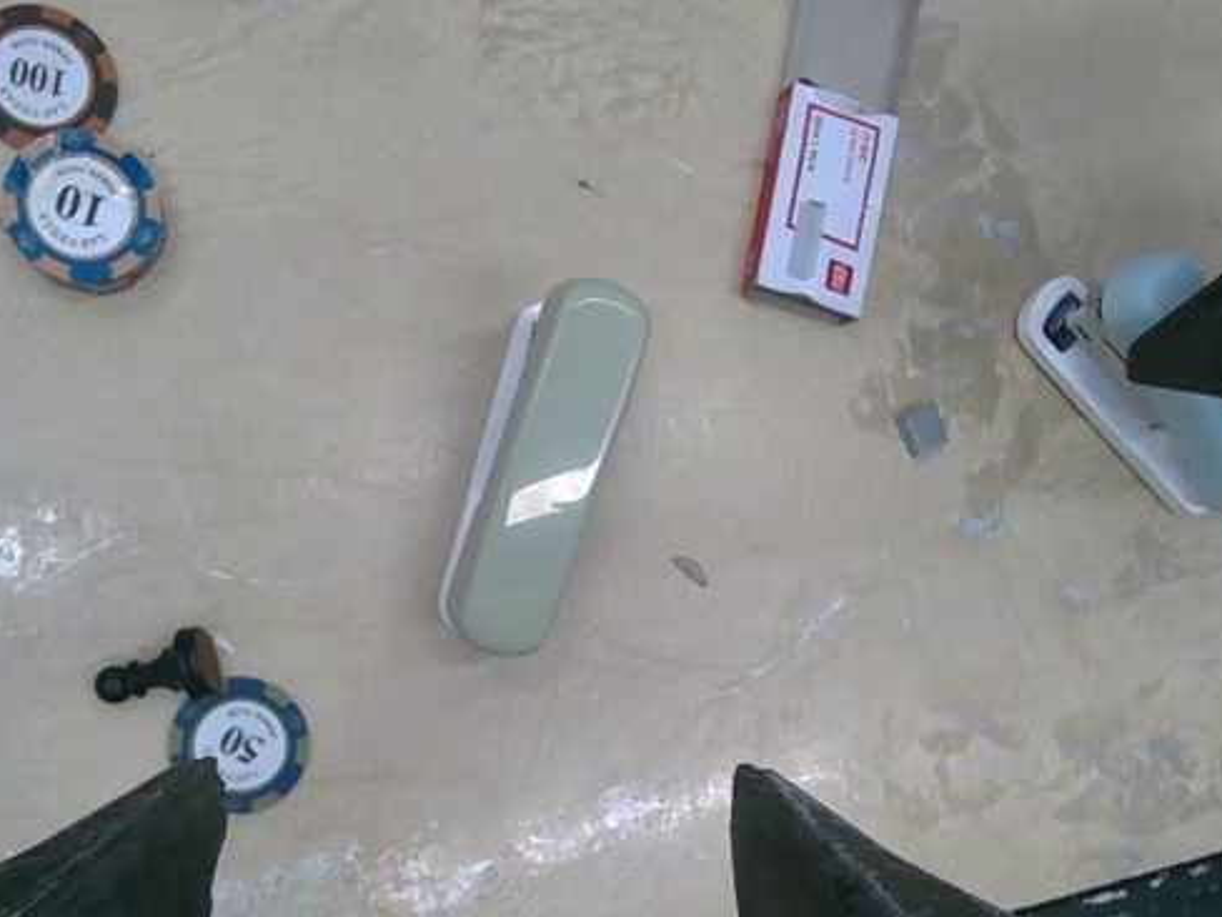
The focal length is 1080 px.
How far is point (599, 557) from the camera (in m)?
0.341
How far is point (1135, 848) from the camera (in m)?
0.398
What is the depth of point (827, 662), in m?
0.363
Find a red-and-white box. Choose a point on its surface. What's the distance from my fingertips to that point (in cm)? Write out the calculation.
Where the fingertips would meet: pixel (476, 785), depth ≈ 14.8 cm
Red-and-white box: pixel (832, 136), depth ≈ 34.4 cm
Ahead = object depth - fingertip depth = 34.4 - 14.8 = 19.6 cm
Right of the fingertips ≈ 10.4 cm
Down from the fingertips ≈ -17.6 cm
Straight-line distance = √(ahead² + right² + down²) = √(19.6² + 10.4² + (-17.6)²) = 28.3 cm
